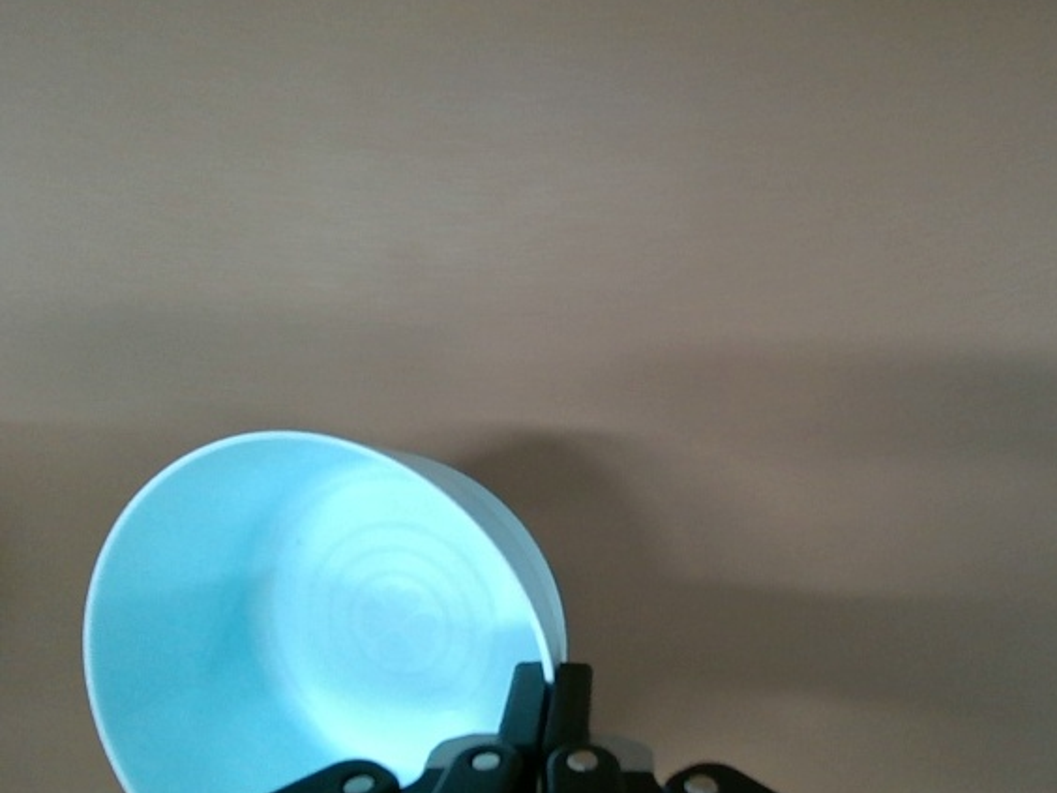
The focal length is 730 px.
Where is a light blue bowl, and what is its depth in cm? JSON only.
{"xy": [310, 600], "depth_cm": 19.9}
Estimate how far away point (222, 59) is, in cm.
22.8
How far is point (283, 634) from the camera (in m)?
0.199
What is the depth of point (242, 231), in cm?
23.7
